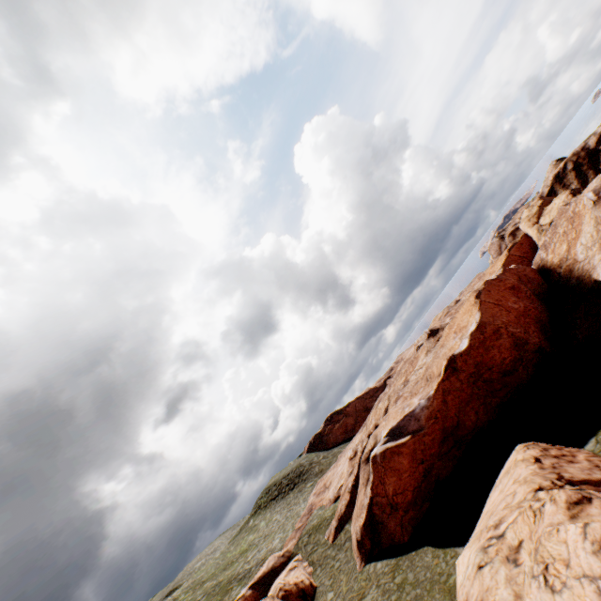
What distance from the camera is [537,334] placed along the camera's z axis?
30.6 meters

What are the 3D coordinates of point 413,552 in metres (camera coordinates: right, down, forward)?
(7.68, 17.12, 20.41)

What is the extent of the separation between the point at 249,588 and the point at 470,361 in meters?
29.5

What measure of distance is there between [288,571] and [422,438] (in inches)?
705

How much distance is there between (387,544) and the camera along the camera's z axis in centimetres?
2305

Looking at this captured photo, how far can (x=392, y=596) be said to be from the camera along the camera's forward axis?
1852 centimetres

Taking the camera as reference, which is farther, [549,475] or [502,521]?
[549,475]

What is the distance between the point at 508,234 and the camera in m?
68.9

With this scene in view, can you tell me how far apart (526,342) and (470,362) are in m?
6.55

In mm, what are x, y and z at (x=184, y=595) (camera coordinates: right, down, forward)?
(-17029, 43367, 44125)

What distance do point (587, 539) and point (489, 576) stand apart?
4.33 meters

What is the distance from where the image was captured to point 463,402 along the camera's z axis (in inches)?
1051

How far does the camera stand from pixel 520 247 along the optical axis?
54.8 metres

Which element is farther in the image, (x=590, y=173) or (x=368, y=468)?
(x=590, y=173)

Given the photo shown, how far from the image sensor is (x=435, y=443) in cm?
2470

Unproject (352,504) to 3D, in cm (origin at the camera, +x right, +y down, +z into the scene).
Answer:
(535, 2095, 3083)

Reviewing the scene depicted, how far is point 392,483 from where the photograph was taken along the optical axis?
76.1 ft

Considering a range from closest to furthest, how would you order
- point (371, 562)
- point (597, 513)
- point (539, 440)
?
point (597, 513)
point (539, 440)
point (371, 562)

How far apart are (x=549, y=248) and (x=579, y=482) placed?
3843cm

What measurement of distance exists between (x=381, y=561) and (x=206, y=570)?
43908 mm

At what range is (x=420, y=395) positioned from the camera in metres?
27.8

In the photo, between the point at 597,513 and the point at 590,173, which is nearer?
the point at 597,513

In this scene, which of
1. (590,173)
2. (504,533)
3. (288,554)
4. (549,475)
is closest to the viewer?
(504,533)
